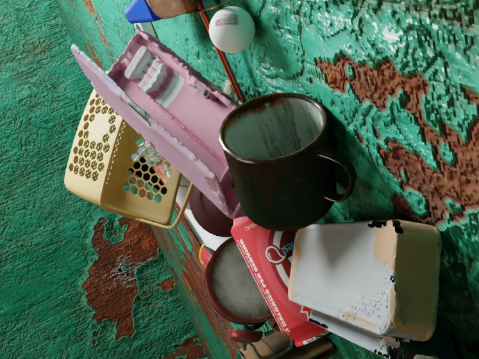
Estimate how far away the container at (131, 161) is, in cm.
72.9
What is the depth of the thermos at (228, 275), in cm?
90.0
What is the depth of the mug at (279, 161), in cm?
46.3
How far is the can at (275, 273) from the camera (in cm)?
60.7
